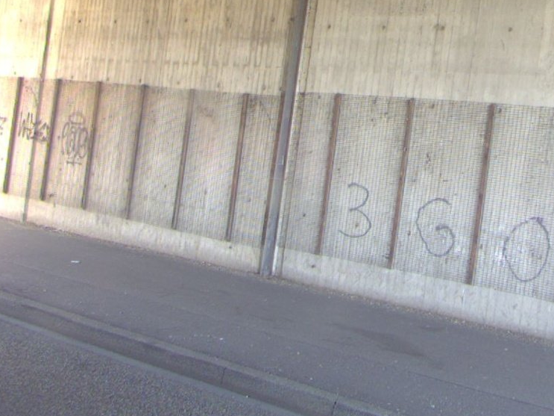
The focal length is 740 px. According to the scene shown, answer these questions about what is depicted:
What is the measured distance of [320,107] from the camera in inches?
380

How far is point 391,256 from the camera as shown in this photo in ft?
29.1

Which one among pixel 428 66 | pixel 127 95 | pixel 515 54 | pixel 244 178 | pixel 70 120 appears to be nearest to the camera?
pixel 515 54

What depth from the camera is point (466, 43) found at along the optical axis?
8.43 metres

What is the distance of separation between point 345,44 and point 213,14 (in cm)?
241

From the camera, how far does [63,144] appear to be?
12867mm

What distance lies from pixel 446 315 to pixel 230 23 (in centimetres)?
510

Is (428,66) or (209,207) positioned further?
(209,207)

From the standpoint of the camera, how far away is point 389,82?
9.01 m

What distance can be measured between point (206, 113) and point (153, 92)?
123cm

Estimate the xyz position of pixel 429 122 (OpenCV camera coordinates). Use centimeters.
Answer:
(184, -99, 866)

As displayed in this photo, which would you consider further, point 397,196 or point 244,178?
point 244,178

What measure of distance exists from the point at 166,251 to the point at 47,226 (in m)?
2.84

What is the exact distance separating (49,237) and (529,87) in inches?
304

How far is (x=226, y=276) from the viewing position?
9.81 meters

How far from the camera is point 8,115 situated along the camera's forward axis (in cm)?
1388

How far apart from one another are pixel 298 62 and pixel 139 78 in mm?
3059

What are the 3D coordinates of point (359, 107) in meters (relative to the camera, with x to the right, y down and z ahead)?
(1.06, -1.23, 9.27)

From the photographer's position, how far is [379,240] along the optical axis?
902 centimetres

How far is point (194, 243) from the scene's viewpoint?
35.7 feet

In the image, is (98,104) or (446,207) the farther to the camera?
(98,104)

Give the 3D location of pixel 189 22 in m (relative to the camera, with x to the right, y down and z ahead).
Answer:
(-1.27, -2.65, 11.17)

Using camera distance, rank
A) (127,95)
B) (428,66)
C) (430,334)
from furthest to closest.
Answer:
(127,95)
(428,66)
(430,334)
